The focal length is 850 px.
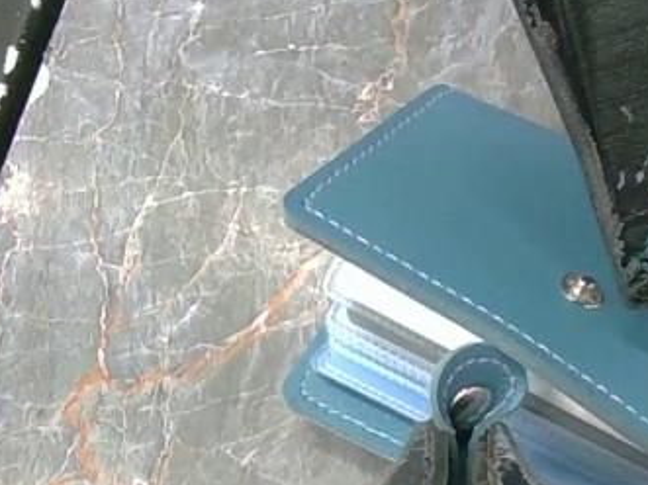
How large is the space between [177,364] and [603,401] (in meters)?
0.107

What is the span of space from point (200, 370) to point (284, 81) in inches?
3.01

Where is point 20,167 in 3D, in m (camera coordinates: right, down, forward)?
(-0.075, -0.018, 0.233)

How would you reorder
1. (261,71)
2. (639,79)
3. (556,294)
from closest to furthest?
(639,79) → (556,294) → (261,71)

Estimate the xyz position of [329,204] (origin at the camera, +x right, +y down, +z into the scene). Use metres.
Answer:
(0.002, -0.007, 0.158)

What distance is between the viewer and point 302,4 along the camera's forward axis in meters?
0.231

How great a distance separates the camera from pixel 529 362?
0.450 ft

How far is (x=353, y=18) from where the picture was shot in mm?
226

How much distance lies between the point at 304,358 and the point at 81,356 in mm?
55

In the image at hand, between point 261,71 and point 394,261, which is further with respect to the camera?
point 261,71

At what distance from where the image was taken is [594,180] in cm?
13.1

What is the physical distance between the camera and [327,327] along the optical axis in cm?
18.0

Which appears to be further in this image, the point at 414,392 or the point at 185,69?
the point at 185,69

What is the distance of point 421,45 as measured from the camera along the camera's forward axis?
219mm

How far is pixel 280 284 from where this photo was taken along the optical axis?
20.5cm

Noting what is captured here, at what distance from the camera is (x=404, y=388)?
0.169 metres

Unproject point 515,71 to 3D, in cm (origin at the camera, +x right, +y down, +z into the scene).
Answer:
(4.8, -4.2, 21.0)

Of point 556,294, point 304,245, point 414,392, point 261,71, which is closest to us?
point 556,294

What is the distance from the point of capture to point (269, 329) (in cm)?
20.1

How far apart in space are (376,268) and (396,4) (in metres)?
0.101

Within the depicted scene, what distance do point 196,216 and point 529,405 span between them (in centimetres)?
10.0
